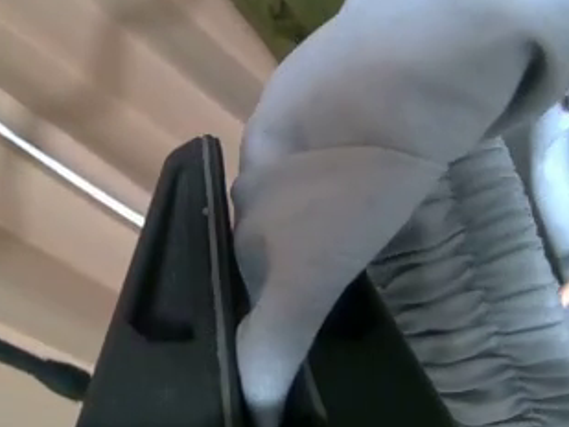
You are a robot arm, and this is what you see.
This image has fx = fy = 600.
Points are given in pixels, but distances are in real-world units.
Question: Measure how far the point at 151,61 and the point at 58,192 are from each other. Roughly is fine.
Answer: ~21 centimeters

Question: distance between the point at 83,46 and the point at 223,113? Roughly is fine.
Answer: I'd say 22 centimeters.

Question: 31 centimeters — is the point at 83,46 closer than that to the camera?
Answer: No

Question: What is the depth value of the point at 58,192? Roughly is fine.
Answer: Close to 77 centimeters.

Question: Not the pixel distance, the real one: how far is the point at 201,103 from the point at 0,232? Roughly is fine.
Answer: They're about 33 centimeters apart.

Question: Compute the depth of the point at 41,317 in camera coordinates. Roughly is fine.
Answer: Somewhere near 83 centimeters.

